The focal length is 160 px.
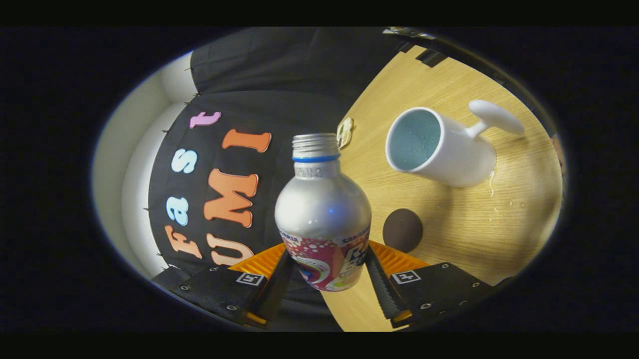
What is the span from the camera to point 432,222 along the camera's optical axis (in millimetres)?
138

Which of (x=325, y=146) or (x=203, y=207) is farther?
(x=203, y=207)

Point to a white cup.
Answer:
[439, 149]

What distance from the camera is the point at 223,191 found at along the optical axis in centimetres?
61.0

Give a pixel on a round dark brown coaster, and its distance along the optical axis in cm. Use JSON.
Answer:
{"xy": [402, 230], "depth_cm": 18.0}

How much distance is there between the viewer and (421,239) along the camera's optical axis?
0.15m

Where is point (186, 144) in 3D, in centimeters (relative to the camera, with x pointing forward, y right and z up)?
(55.8, -65.6, 23.1)

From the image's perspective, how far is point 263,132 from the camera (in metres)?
0.62

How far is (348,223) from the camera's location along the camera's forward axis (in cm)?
8.6

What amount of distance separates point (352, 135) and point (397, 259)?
38.0 cm

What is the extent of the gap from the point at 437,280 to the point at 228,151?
0.75 metres

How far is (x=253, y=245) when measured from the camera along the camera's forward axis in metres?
0.64

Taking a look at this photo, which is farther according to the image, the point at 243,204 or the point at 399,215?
the point at 243,204

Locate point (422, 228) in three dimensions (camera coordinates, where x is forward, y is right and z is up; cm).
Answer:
(15.0, 10.9, -5.3)

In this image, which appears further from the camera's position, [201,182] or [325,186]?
[201,182]

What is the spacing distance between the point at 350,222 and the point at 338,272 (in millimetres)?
53

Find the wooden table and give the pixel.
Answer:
(465, 230)

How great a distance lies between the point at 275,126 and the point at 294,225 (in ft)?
2.13

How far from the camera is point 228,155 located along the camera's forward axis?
60.5cm

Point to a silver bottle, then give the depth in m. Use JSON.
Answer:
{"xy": [323, 209], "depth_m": 0.084}

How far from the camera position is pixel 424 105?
0.524 ft
